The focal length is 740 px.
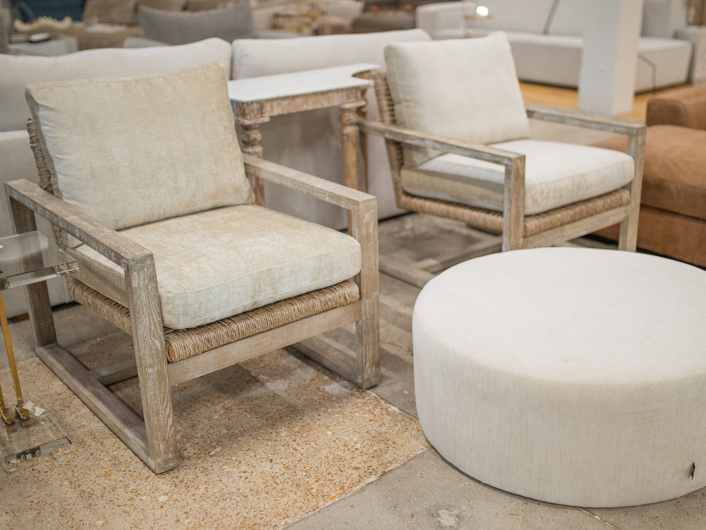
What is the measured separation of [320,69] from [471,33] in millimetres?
4627

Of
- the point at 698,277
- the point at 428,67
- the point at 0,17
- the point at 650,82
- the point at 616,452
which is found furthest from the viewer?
the point at 650,82

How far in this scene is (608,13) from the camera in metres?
5.25

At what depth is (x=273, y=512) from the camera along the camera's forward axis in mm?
1587

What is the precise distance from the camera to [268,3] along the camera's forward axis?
864 centimetres

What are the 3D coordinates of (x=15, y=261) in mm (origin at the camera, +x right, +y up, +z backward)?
(-774, 7, -1691)

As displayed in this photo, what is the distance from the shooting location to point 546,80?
6.64 meters

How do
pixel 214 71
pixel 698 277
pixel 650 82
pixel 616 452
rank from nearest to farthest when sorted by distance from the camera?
pixel 616 452
pixel 698 277
pixel 214 71
pixel 650 82

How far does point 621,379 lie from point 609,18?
4.51 metres

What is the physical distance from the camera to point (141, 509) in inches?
63.2

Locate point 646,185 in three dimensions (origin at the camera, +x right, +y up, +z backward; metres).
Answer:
(1.13, 0.31, -2.83)

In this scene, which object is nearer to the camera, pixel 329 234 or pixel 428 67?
pixel 329 234

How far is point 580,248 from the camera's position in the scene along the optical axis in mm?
1984

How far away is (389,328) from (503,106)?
977 mm

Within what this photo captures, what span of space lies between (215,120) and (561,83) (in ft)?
16.8

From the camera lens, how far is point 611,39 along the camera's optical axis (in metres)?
5.29

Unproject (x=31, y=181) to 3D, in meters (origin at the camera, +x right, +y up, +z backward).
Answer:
(-0.99, 0.26, -2.28)

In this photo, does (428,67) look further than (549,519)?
Yes

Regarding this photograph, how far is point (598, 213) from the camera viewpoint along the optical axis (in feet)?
8.41

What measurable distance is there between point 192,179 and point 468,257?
4.16ft

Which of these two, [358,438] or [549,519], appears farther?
[358,438]

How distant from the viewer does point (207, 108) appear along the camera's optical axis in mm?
2077

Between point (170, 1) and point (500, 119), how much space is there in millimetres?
5466
